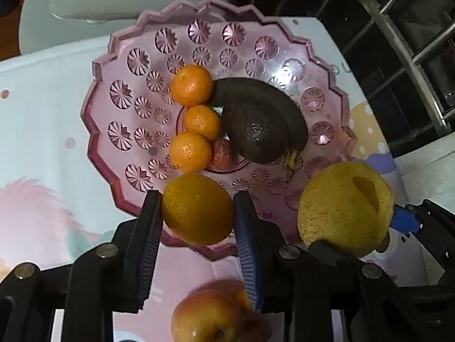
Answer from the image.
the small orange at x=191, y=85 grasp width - 1.6 in.
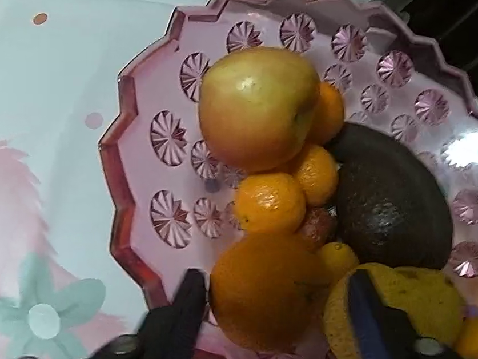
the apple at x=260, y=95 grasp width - 2.2 in.
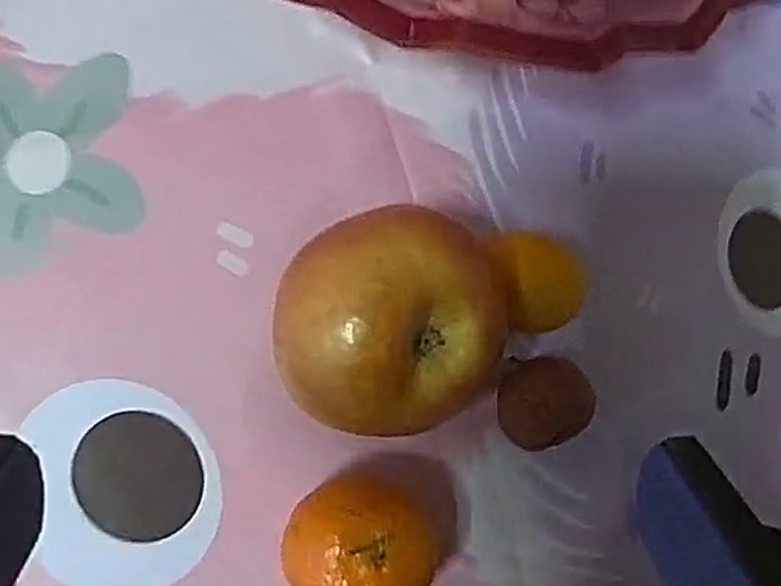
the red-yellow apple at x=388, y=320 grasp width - 2.4 in.
